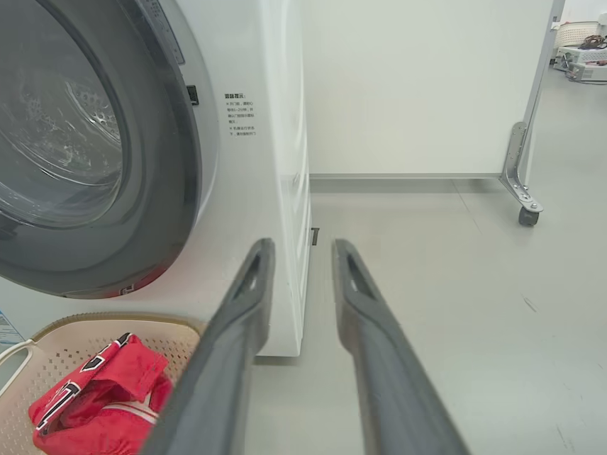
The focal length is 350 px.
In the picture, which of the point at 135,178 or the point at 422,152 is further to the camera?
the point at 422,152

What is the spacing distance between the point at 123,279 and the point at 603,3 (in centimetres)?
322.1

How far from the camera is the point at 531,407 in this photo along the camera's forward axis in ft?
1.739

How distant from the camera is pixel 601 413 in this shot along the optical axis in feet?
1.688

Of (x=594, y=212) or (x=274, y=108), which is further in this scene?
(x=594, y=212)

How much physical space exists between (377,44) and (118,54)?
27.47 inches

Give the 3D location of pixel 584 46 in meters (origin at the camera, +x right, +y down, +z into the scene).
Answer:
(1.846, -1.190, 2.259)

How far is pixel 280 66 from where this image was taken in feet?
1.193

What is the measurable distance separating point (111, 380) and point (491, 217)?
937 millimetres

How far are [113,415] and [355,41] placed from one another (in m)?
0.877

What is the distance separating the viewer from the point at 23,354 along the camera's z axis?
2.112 ft

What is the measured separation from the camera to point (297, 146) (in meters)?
0.537

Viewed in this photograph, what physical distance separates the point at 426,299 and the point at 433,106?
505mm

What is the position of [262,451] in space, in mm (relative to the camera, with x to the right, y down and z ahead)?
(-59, 314, 490)

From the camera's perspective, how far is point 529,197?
3.043 feet

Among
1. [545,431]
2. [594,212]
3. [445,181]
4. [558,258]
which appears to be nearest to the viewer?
[545,431]

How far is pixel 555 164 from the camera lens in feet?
3.896

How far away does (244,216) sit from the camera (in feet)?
1.386

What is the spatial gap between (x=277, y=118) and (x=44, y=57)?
0.277 metres

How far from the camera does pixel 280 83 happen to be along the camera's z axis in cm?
36.3

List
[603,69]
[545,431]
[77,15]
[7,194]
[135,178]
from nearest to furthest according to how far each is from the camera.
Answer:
[77,15] < [135,178] < [7,194] < [545,431] < [603,69]

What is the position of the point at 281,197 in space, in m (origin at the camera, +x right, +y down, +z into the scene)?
(-0.026, -0.035, 0.407)

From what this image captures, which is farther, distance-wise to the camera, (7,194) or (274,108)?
(7,194)
